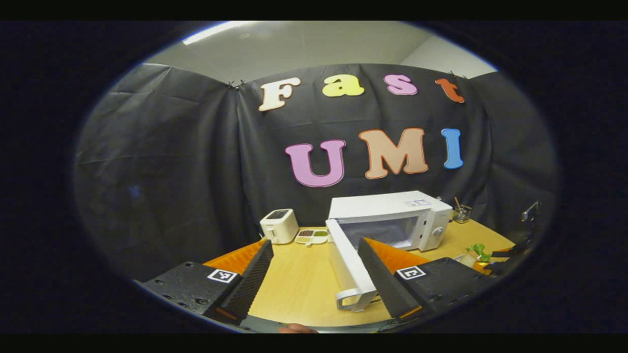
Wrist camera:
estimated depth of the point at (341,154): 771 millimeters.
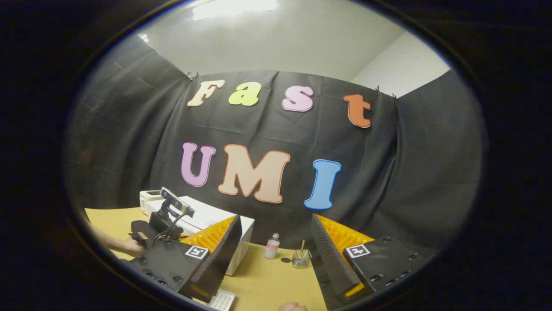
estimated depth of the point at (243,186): 716 millimeters.
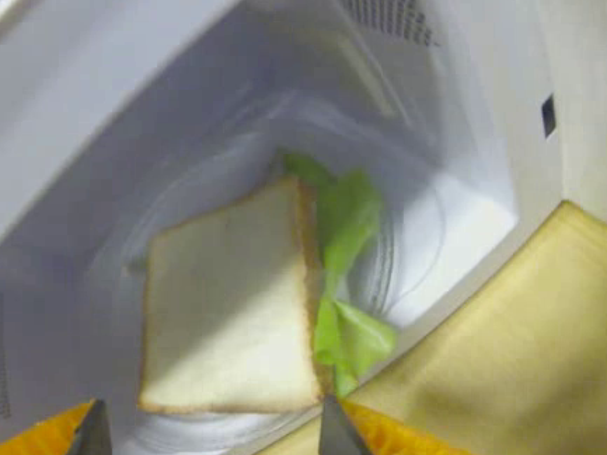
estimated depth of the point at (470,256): 212 millimeters.
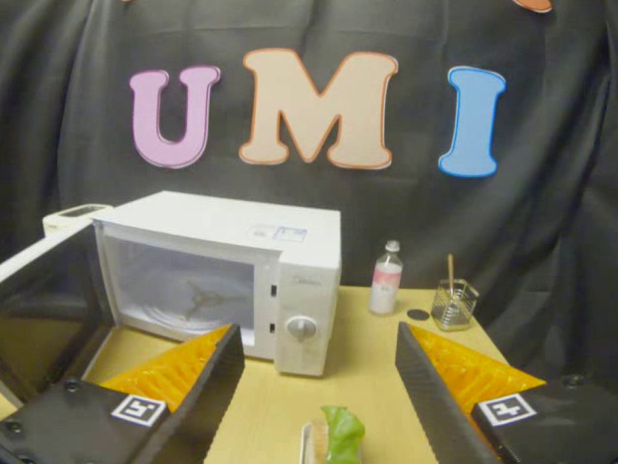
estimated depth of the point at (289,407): 432 millimeters.
